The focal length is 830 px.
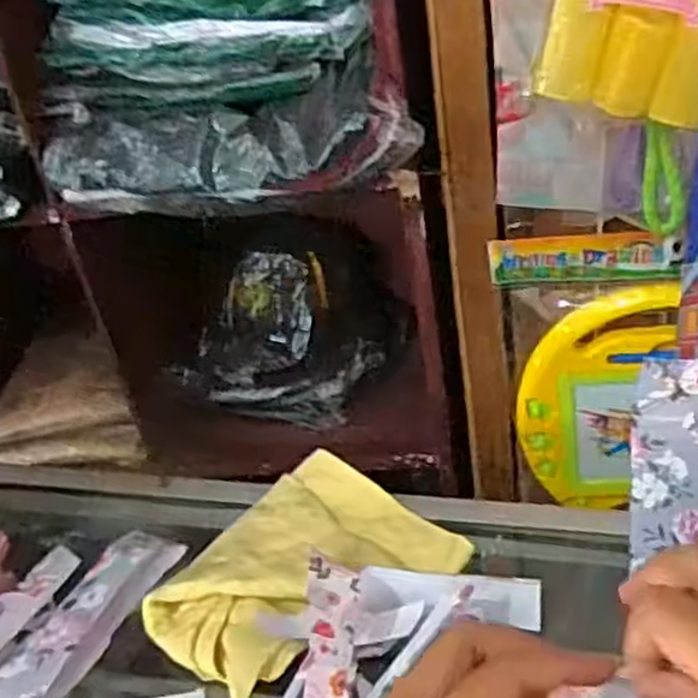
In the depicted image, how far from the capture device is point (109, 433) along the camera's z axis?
3.334 ft

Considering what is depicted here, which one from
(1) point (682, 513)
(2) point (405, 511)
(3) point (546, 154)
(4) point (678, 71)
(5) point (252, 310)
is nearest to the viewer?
(1) point (682, 513)

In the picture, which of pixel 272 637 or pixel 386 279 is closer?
pixel 272 637

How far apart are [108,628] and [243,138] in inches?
15.91

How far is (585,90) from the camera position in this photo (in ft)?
1.871

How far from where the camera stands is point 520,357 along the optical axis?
79.7 centimetres

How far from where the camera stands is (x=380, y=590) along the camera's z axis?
50.9 cm

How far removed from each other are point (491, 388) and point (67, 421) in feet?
1.671

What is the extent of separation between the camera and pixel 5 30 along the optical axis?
29.88 inches

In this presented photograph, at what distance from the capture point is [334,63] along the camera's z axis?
706mm

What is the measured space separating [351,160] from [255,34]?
0.153 metres

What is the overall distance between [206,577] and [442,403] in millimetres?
363

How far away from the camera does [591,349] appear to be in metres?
0.758

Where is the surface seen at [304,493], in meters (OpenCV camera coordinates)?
(-0.033, 0.111, 0.633)

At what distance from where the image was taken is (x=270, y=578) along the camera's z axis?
55.2cm

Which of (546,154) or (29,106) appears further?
(29,106)

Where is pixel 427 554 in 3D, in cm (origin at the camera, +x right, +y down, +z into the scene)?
(5.4, 14.3, 56.6)

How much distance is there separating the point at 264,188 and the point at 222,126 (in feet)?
0.224

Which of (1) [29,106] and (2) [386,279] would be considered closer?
(1) [29,106]

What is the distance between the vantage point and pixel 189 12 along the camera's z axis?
29.68 inches

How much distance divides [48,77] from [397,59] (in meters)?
0.323

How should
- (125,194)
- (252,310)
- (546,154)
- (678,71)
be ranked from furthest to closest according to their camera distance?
1. (252,310)
2. (125,194)
3. (546,154)
4. (678,71)

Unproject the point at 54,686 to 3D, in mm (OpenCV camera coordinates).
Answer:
(-182, 210, 520)
